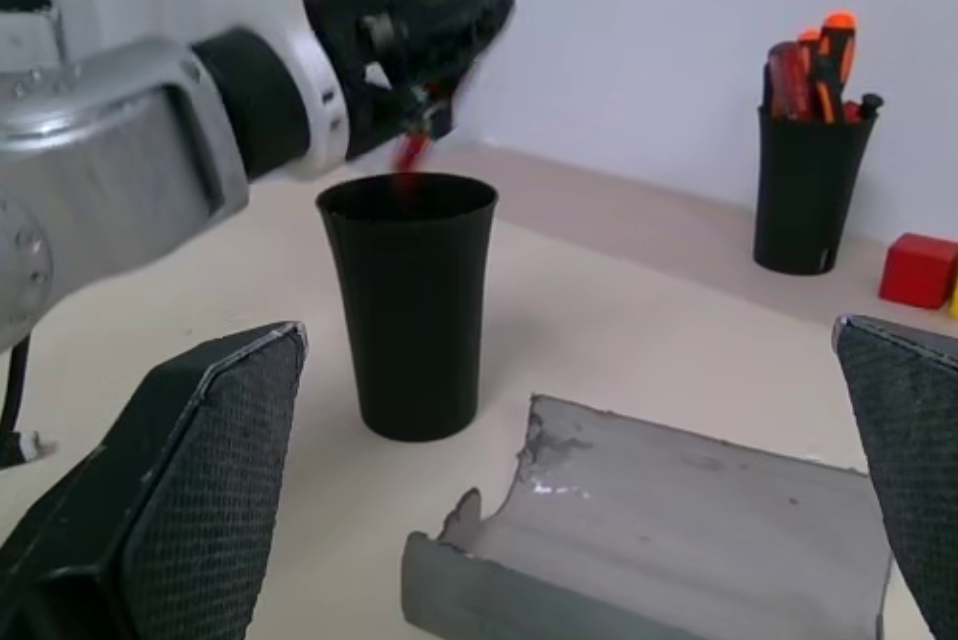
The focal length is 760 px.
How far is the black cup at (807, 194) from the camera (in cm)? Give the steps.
Physical size ~ 6.2 cm
Edge pixels: (759, 191), (851, 197)
Size in the image = sqrt((851 - 759)**2 + (197 - 191)**2) = 92 px
Distance = focal length * physical size / size in the image = 760 * 6.2 / 92 = 51.2 cm
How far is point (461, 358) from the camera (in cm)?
35.8
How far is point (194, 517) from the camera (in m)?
0.068
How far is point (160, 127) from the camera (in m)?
0.207
